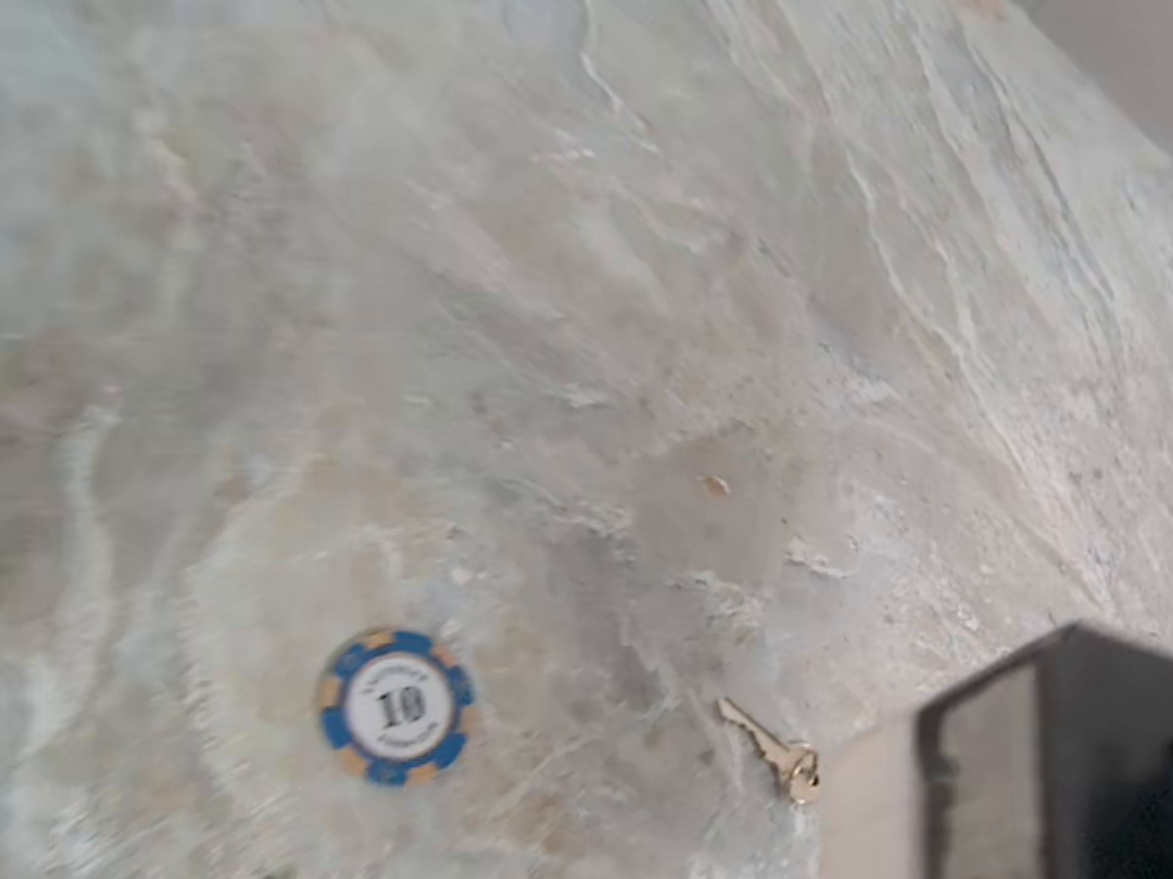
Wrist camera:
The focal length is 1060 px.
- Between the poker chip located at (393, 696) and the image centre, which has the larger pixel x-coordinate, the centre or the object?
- The centre
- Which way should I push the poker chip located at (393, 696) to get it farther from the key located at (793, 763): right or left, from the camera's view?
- Left
